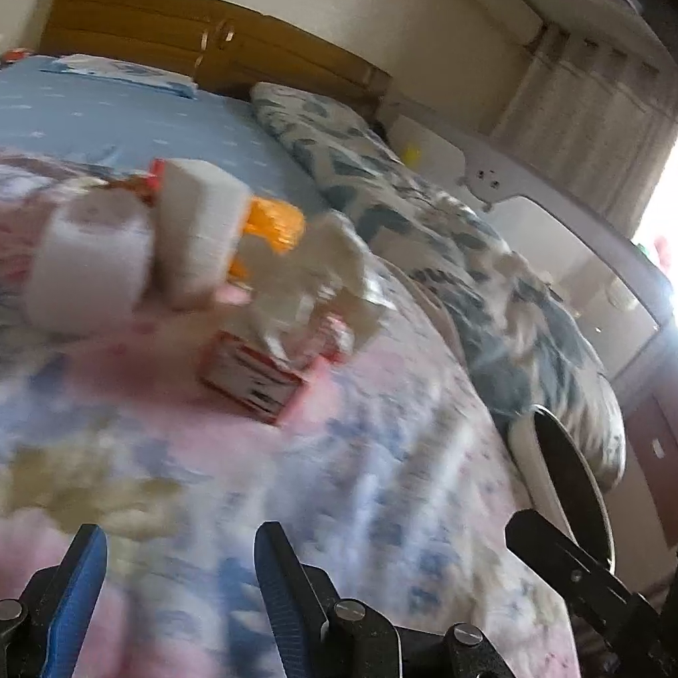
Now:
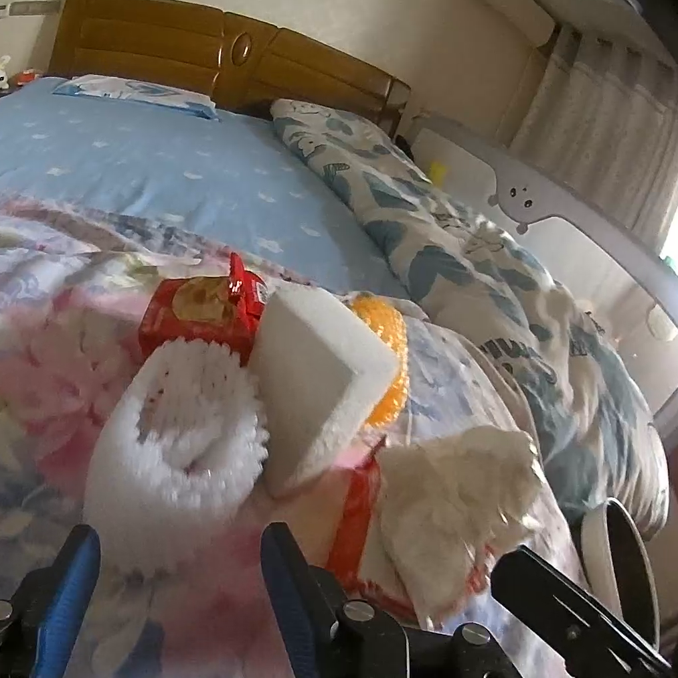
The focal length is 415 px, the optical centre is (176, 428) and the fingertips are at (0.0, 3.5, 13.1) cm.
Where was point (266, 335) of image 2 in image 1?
[160, 189]
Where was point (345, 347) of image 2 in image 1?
[205, 176]
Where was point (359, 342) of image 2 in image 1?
[219, 176]
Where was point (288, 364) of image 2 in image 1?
[169, 197]
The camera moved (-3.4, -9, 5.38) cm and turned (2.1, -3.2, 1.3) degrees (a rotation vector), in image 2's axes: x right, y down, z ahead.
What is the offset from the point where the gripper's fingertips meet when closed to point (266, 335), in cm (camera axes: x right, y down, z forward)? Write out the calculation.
Match in image 1: (160, 189)
Lens distortion: too large to triangulate
Estimated depth ≈ 14.9 cm
Right of the camera = (x − centre x) × depth ÷ focal length = (266 − 176) × 14.9 ÷ 415 = 3.2 cm
Down from the camera = (y − centre y) × depth ÷ focal length = (335 − 428) × 14.9 ÷ 415 = -3.3 cm
Offset = (right, down, depth) − fingertips = (3.2, -3.3, 14.9) − (0.0, 3.5, 13.1) = (3.2, -6.8, 1.8) cm
Between the fingers? no
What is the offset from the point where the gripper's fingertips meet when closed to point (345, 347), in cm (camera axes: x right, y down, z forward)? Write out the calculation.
Match in image 1: (205, 176)
Lens distortion: too large to triangulate
Estimated depth ≈ 12.4 cm
Right of the camera ≈ 5.4 cm
Down from the camera ≈ -2.6 cm
Offset = (right, down, depth) − fingertips = (5.4, -2.6, 12.4) − (0.0, 3.5, 13.1) = (5.4, -6.1, -0.7) cm
Between the fingers? no
